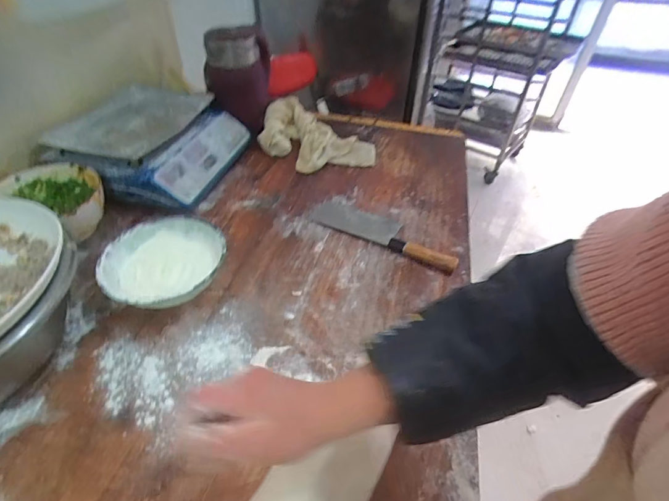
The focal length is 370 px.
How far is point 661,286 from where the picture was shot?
0.764 ft

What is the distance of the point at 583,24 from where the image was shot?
154.2 centimetres

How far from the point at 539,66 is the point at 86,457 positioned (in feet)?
6.206

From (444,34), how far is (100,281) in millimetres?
1590

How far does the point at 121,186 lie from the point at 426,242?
1.824 ft

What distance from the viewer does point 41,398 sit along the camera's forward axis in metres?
0.442

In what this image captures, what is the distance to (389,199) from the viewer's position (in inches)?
29.69

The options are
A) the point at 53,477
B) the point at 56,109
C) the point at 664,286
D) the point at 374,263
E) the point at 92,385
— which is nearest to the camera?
the point at 664,286

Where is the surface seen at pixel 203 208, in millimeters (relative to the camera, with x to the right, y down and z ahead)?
(-252, -81, 707)

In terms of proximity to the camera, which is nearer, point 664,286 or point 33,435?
point 664,286

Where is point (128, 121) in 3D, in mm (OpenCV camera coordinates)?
(-419, -262, 750)

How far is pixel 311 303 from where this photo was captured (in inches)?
22.28

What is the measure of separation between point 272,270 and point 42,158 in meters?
0.460

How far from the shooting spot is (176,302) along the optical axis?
491mm

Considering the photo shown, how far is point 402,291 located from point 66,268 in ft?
1.511

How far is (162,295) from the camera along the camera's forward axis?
0.522 m

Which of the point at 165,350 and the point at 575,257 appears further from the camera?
the point at 165,350

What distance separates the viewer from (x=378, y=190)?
0.779 m

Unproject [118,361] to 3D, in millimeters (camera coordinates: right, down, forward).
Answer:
(-282, 146, 482)

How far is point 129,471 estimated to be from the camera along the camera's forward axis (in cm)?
39.3

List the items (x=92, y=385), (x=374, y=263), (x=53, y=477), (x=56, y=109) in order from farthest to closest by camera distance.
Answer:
(x=56, y=109)
(x=374, y=263)
(x=92, y=385)
(x=53, y=477)

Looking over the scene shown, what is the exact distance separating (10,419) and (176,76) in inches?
31.85

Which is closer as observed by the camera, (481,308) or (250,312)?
(481,308)
